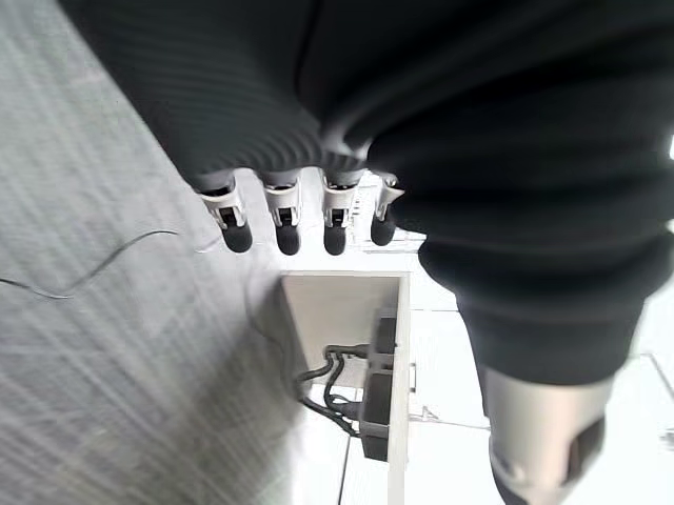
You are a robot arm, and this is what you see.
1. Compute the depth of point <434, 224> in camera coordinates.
8.2 centimeters
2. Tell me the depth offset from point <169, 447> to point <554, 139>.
-95.7 centimeters
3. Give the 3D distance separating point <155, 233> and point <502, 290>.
98.3 centimeters
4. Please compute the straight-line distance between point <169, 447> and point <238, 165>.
119.2 centimeters
